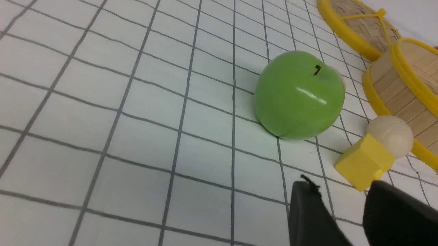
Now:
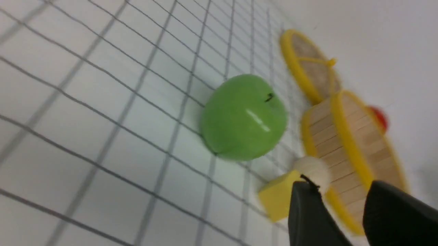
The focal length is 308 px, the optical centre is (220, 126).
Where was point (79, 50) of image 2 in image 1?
[126, 69]
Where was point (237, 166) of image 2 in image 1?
[305, 144]
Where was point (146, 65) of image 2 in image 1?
[189, 68]
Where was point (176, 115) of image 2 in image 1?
[230, 109]
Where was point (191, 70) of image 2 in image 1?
[232, 61]
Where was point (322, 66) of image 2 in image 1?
[371, 20]
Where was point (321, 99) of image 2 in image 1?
[379, 54]
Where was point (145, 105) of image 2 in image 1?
[198, 106]
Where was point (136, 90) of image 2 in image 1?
[186, 94]
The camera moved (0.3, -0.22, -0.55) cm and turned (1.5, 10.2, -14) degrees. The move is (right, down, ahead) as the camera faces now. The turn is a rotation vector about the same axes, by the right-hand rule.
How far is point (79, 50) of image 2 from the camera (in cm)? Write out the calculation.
In image 1: (126, 69)
Lens distortion: small
Corrected for the turn = (126, 69) rotated by (-1.5, -10.2, 14) degrees = (81, 44)
Parallax in y = 44 - 50 = -6 px, too small to triangulate
Depth ~ 24.5 cm
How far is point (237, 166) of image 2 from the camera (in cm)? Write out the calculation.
In image 1: (305, 144)
Lens distortion: small
Corrected for the turn = (305, 144) rotated by (-1.5, -10.2, 14) degrees = (241, 164)
Parallax in x = 241 - 237 = 4 px, too small to triangulate
Depth ~ 31.4 cm
